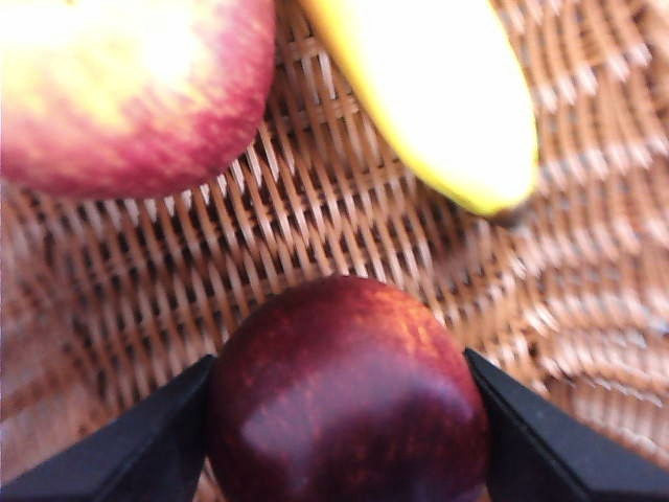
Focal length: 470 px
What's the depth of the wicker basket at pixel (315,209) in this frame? 145mm
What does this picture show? It shows a gripper at a dark red round fruit, with an apple and a banana nearby on woven wicker.
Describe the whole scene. A black gripper has a shiny, dark red, plum-like fruit between its fingers, above a brown woven wicker surface. A red and yellow apple is at the upper left, and a bright yellow banana lies at the top. Strong light washes out parts of the apple and banana.
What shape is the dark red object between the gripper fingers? Round, like a ball
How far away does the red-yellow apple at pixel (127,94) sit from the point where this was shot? 77mm
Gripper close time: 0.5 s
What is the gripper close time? 0.5 s
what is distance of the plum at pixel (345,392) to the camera 85mm
